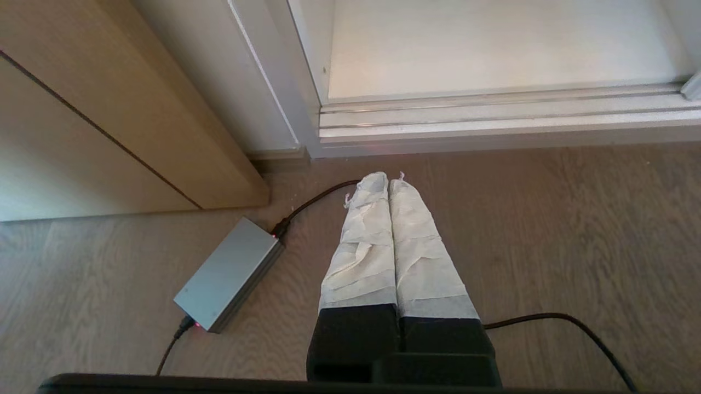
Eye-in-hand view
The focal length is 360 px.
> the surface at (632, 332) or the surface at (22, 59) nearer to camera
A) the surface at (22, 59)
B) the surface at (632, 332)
A
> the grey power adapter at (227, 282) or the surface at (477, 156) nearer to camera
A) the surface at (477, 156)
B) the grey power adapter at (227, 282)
B
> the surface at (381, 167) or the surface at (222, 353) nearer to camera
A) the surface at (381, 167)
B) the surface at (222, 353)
B
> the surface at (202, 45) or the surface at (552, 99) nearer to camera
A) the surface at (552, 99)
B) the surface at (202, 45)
B
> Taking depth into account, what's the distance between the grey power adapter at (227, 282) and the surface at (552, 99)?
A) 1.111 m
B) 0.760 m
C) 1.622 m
B
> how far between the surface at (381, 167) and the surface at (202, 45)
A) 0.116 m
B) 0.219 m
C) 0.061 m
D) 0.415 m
D
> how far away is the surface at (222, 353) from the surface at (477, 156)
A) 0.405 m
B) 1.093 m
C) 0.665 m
C
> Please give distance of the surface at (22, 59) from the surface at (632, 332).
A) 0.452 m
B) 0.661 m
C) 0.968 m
C
